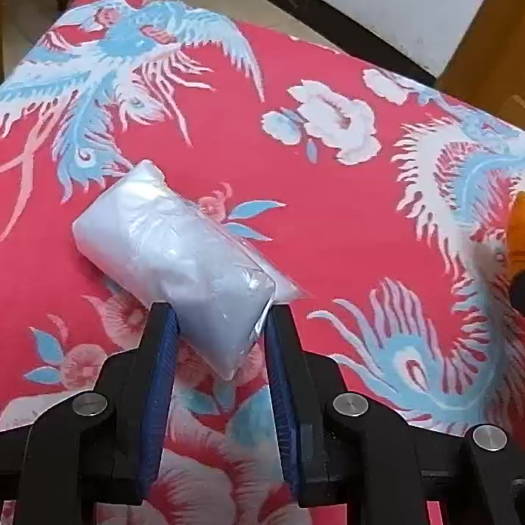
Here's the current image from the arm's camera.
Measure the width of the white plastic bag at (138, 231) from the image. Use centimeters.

~3.2 cm

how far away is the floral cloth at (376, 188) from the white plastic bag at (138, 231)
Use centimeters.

~14.7 cm

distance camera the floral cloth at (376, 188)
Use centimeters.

~23.4 cm

